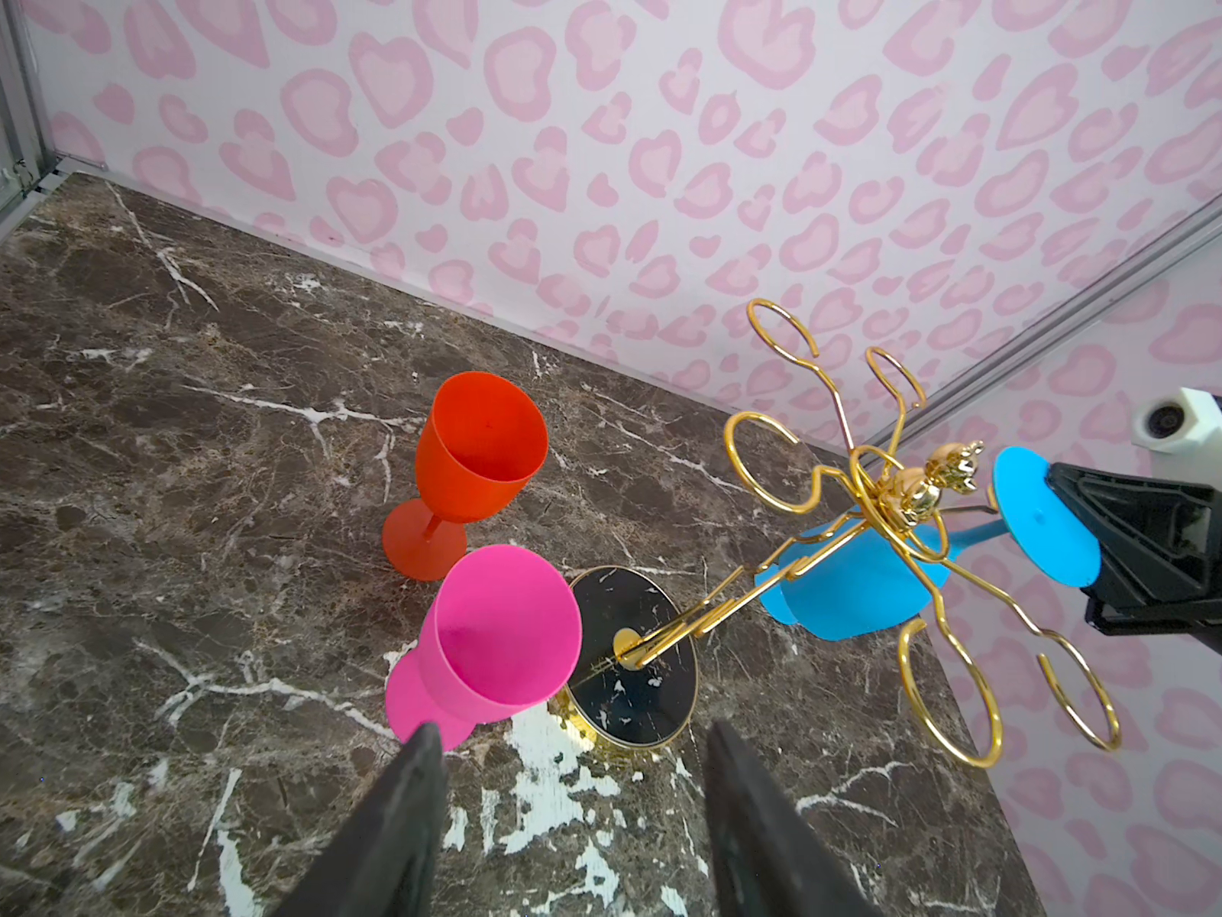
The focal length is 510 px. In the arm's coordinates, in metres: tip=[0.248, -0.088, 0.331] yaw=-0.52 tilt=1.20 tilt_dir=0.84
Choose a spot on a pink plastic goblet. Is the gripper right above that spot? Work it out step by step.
Pink plastic goblet: at (496, 654)
Going straight down, the gripper lands at: (317, 861)
Offset right in the picture ≈ 0.073 m
Offset up in the picture ≈ 0.104 m
Picture right, in the arm's axes = (cos(yaw), sin(yaw)) = (cos(-0.52), sin(-0.52)) = (0.868, -0.497)
Picture up, in the arm's axes = (-sin(yaw), cos(yaw)) = (0.497, 0.868)
Move = offset right × picture right + offset up × picture up = 0.073 × (0.868, -0.497) + 0.104 × (0.497, 0.868) = (0.115, 0.054) m
New position = tip + move = (0.248, -0.088) + (0.115, 0.054) = (0.363, -0.034) m
Distance to move = √(0.115² + 0.054²) = 0.127 m
Lined up (within 0.02 m)? 0.127 ≥ 0.02, so no
